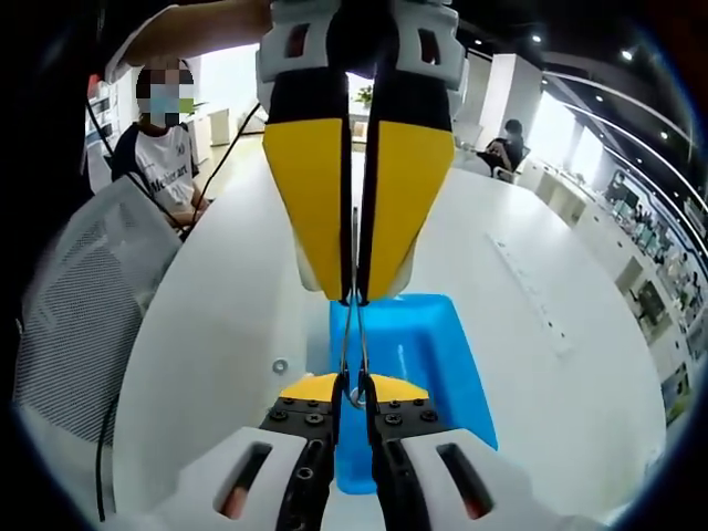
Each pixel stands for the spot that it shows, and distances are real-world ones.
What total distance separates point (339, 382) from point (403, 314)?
0.148 metres

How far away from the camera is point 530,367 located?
0.730 feet

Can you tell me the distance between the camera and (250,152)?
9.472ft

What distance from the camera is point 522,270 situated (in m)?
0.367

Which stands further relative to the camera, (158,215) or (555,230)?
(555,230)

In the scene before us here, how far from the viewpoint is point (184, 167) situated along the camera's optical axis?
646mm

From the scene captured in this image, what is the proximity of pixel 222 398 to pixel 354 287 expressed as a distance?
0.197m

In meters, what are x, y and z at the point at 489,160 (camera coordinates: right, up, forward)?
(1.304, 1.078, 1.844)

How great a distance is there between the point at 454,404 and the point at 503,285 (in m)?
0.233

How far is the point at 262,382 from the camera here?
19.1 centimetres

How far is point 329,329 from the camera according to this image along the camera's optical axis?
24.5cm

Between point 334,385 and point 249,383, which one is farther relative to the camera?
point 249,383

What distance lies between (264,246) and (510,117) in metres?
4.273

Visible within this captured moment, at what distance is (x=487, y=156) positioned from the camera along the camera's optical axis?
1.847 m

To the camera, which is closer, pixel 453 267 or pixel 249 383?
pixel 249 383

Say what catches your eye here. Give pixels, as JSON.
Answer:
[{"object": "tweezers", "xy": [364, 344]}]

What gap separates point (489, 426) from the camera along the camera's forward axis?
5.15 inches

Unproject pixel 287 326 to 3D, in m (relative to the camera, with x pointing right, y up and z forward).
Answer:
(-0.074, -0.060, 0.239)
